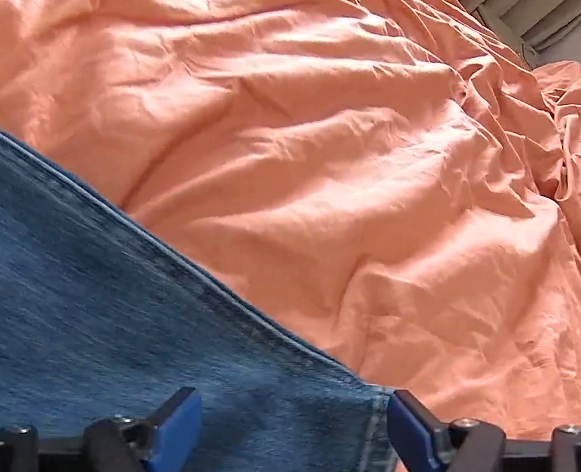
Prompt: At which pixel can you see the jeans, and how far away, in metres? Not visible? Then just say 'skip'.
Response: (370, 430), 0.213 metres

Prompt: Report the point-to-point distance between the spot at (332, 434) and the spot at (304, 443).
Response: roughly 0.015 metres

